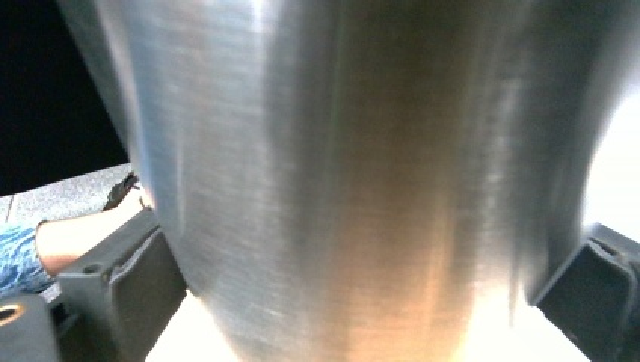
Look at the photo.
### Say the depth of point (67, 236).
333 mm

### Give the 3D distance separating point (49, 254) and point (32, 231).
28 mm

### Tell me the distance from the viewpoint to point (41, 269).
327 mm

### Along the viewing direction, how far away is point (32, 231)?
327 mm

